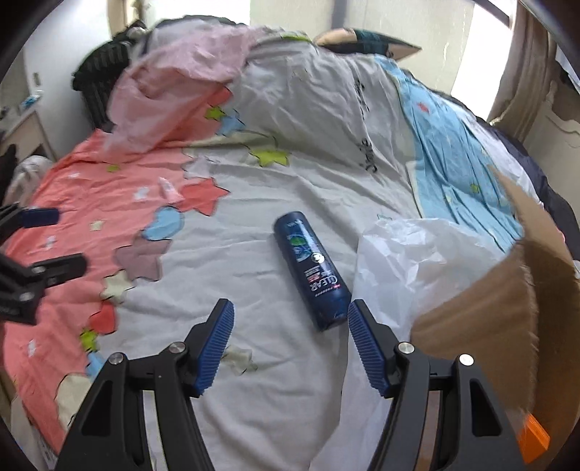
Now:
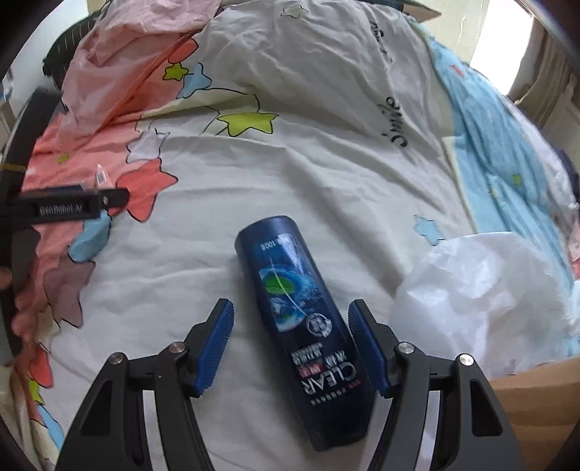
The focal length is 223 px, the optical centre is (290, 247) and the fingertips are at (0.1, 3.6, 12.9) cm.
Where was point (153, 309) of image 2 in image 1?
[223, 263]
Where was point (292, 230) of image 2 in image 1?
[303, 218]
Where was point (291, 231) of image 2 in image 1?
[303, 219]
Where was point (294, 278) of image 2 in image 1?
[306, 237]
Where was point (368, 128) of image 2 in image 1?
[350, 161]
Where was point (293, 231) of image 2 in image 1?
[303, 218]
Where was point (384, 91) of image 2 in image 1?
[361, 135]
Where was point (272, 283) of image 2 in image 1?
[294, 240]
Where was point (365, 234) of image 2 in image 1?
[343, 223]
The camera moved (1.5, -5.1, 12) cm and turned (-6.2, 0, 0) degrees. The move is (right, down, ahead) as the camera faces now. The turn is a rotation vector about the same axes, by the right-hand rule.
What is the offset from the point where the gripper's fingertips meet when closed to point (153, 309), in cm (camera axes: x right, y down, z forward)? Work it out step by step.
Same point in image 1: (223, 263)
Lens distortion: too large to triangulate
Depth by eye ≈ 12.4 cm
Right of the camera ≈ -9.1 cm
Down from the camera ≈ 4.1 cm
From the fingertips = (right, down, depth) − fingertips = (-9.1, 4.1, 12.4) − (0.1, 3.6, 12.9) = (-9.2, 0.5, -0.5) cm
Between the fingers? no
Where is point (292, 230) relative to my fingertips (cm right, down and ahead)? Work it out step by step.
Same point in image 1: (303, 218)
Lens distortion: small
With the camera's turn undone = (303, 218) rotated by (6.2, 0, 0) degrees = (303, 193)
Disparity in y = 193 − 230 = -37 px
Pixels from centre = 193 − 247 = -54 px
Depth = (focal length × move down − pixels from centre × move ahead) / disparity = (223 × (-5.1) − (-54) × 12) / (-37) = (-1137.3 − (-648)) / (-37) = -489.3 / (-37) = 13.2 cm
Right of the camera = (x − centre x) × depth / focal length = (292 − 290) × 13.2 / 223 = 0.1 cm
Down from the camera = (y − centre y) × depth / focal length = (230 − 247) × 13.2 / 223 = -1.0 cm
From the fingertips = (right, down, depth) − fingertips = (0.1, -1.0, 13.2) − (0.1, 3.6, 12.9) = (0.0, -4.6, 0.3) cm
Between the fingers? no
